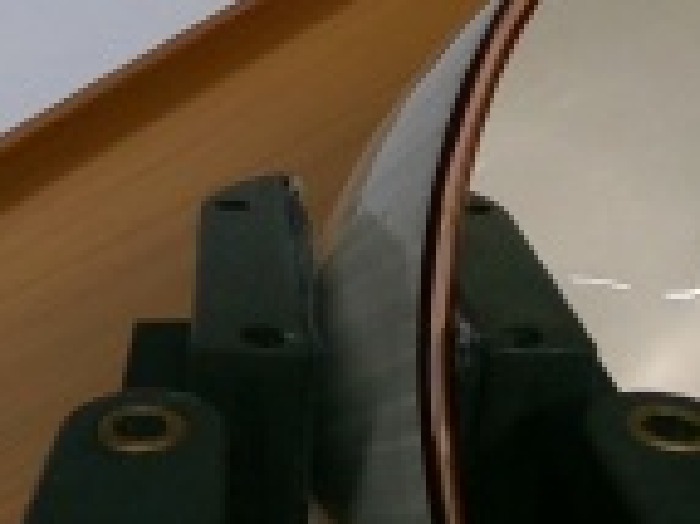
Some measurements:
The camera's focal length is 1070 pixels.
- Which is closest to the camera between pixel <584, 350> and pixel <256, 129>?
= pixel <584, 350>
- Which is closest to the camera between pixel <487, 41> and pixel <697, 12>?
= pixel <487, 41>
- Which is closest to the camera between pixel <457, 320> and pixel <159, 301>?
= pixel <457, 320>
- From the camera's point of view, is pixel <105, 286> more than 300 mm away?
= No
- I need the actual distance from pixel <697, 12> to pixel <159, 301>, not the on-screen one. Report lengths in millimetres.
= 98
